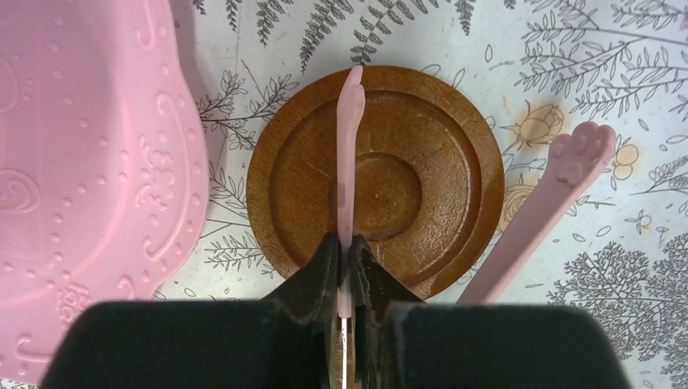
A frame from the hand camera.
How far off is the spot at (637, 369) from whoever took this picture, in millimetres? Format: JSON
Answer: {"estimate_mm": 198}
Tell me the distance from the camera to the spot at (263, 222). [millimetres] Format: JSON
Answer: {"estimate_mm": 152}
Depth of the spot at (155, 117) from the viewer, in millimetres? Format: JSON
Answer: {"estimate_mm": 137}
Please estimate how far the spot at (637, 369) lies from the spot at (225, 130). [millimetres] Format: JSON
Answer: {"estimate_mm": 256}
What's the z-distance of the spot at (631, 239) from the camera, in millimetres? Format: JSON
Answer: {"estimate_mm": 171}
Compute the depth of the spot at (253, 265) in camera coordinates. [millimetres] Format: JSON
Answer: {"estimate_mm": 169}
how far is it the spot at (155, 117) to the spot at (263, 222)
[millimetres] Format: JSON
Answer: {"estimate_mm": 59}
